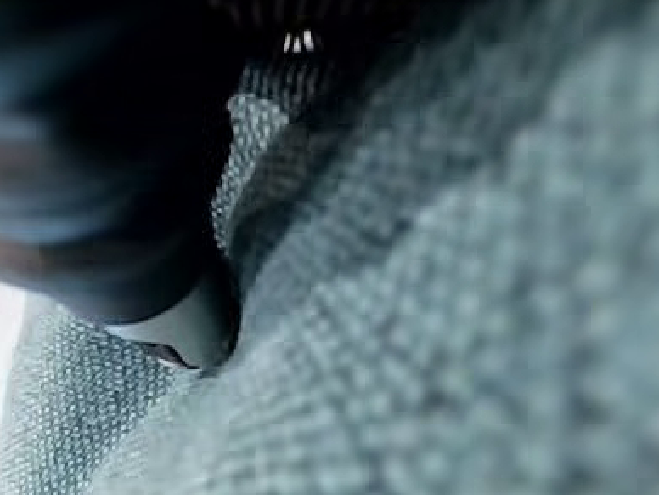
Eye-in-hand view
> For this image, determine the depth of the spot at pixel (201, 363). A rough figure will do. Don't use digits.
Nine centimetres.
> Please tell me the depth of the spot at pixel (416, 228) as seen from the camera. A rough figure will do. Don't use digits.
Six centimetres.
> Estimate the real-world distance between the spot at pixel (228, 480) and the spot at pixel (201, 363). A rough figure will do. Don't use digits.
Three centimetres.
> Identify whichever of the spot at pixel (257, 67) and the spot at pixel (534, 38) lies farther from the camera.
The spot at pixel (257, 67).
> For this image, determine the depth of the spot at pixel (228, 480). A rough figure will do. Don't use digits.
Seven centimetres.
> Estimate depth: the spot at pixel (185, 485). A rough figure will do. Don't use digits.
Seven centimetres.
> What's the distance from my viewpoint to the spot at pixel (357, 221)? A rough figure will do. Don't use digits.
Seven centimetres.
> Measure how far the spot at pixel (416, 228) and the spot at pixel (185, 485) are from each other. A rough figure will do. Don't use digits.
Five centimetres.
